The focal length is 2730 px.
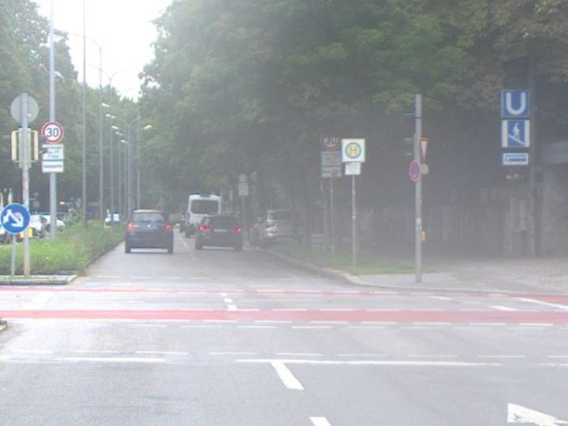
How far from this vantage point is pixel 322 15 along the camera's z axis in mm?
70879

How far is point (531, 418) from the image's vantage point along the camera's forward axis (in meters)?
20.3

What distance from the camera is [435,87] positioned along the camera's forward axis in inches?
2798

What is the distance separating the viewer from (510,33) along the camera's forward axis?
239 feet

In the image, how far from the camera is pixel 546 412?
2103cm

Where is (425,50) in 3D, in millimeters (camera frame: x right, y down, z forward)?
(3656, -4158, 70766)

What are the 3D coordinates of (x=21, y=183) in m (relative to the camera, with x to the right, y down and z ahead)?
(-5.13, -0.57, 53.51)

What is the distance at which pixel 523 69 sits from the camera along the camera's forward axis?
241ft

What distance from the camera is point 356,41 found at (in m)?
70.9

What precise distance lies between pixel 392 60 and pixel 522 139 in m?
9.06

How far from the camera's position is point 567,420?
20.2m

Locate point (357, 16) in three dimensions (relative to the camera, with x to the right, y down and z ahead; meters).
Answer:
(1.93, -5.15, 72.21)

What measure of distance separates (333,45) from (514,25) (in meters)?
5.17

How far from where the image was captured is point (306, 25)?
7110 centimetres
